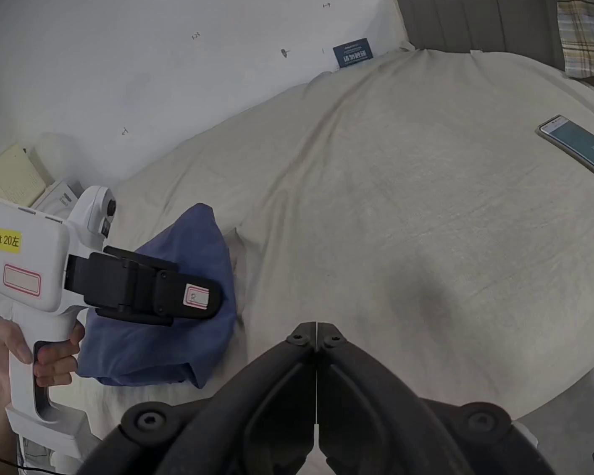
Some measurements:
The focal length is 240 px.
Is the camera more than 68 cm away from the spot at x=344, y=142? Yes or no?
no
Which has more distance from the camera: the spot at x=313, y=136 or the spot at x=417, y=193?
spot at x=313, y=136
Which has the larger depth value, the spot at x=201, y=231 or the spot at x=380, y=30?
spot at x=380, y=30
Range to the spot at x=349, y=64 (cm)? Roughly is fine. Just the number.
93
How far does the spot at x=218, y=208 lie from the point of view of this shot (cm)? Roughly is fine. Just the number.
37
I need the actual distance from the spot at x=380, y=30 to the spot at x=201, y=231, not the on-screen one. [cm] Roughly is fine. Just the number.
123
